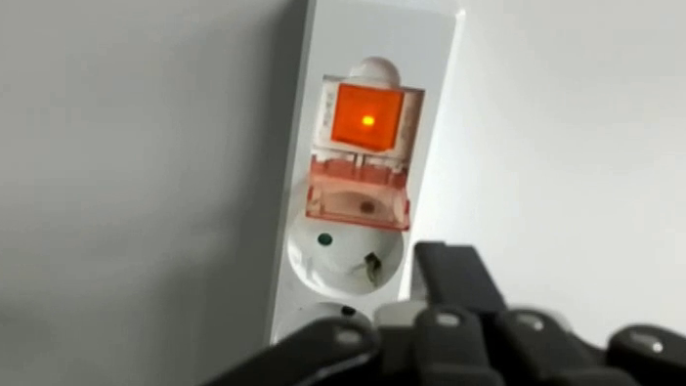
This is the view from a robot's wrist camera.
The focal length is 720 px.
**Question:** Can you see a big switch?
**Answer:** Yes

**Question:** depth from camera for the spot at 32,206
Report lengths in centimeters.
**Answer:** 28.5 cm.

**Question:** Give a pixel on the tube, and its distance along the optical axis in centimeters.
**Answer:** This image doesn't seem to have a tube in it.

